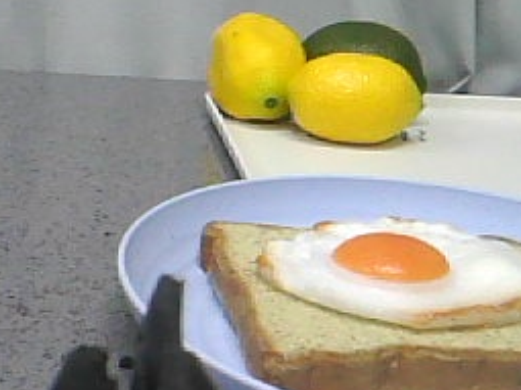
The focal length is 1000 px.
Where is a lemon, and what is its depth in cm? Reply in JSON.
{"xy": [256, 56], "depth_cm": 63.5}
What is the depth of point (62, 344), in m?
0.357
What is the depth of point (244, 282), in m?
0.359
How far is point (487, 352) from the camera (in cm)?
32.0
